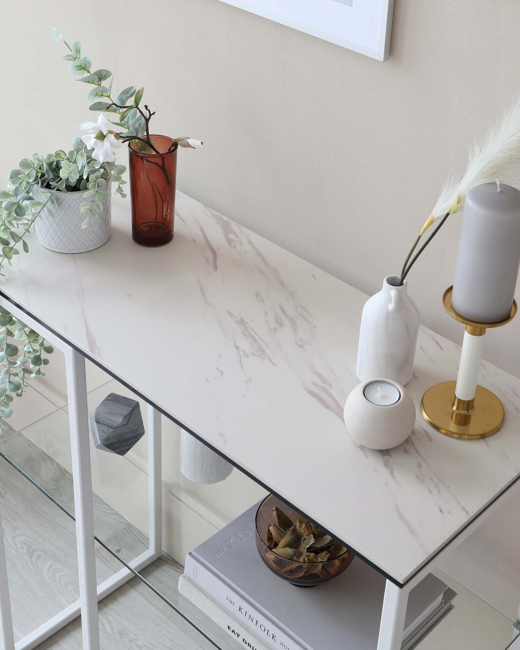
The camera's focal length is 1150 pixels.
Please determine how far apart the white ceramic vase at [388, 334] and the white patterned plant pot at [71, 223] are. [m]
0.49 metres
How far is the white ceramic vase at [388, 334] from where the picture was taken, in m?
1.34 metres
Depth to the amber glass bowl, please. [m]
1.45 metres
0.8 metres — is the amber glass vase at [153, 191] closer than that to the camera? (Y/N)
N
How far back from the lens is the white patterned plant pot at [71, 223], in m?
1.57 metres
Now determine: the brass candle holder at [464, 393] or the artificial eucalyptus sprig at [115, 105], which is farther from the camera?
the artificial eucalyptus sprig
closest to cam between the surface at [224, 193] and the surface at [292, 557]?
the surface at [292, 557]
Say how far the amber glass bowl at [292, 565] is from the brass candle holder at [464, 393]. [m]
0.32 metres
